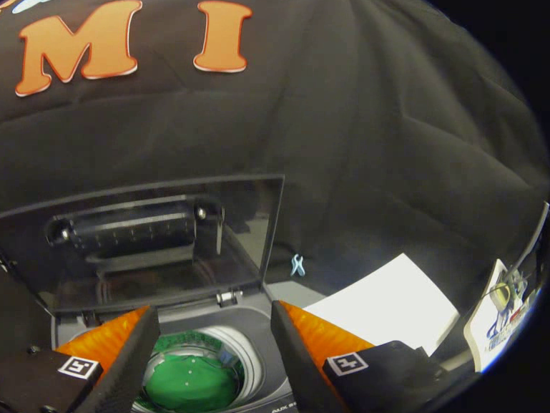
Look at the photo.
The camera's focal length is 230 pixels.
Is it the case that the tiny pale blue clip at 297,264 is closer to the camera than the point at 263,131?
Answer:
no
